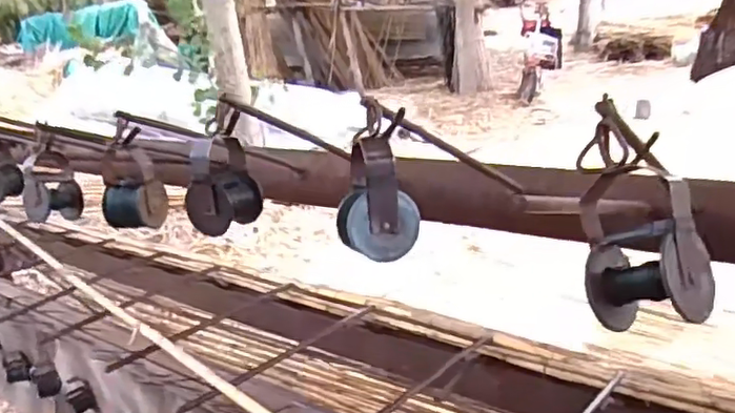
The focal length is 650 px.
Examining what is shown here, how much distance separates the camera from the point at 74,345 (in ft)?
4.19

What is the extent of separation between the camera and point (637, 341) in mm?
2491

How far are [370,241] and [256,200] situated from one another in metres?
0.17

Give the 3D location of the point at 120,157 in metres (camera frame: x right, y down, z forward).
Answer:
(-0.241, -0.047, 0.634)

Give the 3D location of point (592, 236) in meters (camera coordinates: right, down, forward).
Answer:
(0.119, 0.017, 0.341)

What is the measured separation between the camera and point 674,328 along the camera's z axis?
94.28 inches

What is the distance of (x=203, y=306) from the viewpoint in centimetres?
114.4

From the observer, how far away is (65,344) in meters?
1.30

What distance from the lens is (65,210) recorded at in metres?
0.74

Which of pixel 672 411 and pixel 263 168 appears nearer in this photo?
pixel 672 411

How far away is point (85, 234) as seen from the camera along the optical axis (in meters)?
1.34

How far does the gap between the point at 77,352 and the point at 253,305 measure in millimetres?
585

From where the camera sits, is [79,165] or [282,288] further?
[282,288]

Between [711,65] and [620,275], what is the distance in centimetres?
244.5

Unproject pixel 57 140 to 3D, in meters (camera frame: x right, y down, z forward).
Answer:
(-0.351, -0.073, 0.738)

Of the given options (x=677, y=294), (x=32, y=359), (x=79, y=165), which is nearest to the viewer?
(x=677, y=294)

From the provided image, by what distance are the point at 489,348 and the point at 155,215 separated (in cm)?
38.9

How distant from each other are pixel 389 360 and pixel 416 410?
0.20 meters

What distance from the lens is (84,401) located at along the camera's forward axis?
1.28 m

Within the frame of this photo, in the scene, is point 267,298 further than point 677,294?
Yes

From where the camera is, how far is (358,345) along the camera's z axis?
86.8 cm

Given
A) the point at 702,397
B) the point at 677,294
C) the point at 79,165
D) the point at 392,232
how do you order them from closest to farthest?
the point at 677,294, the point at 392,232, the point at 702,397, the point at 79,165
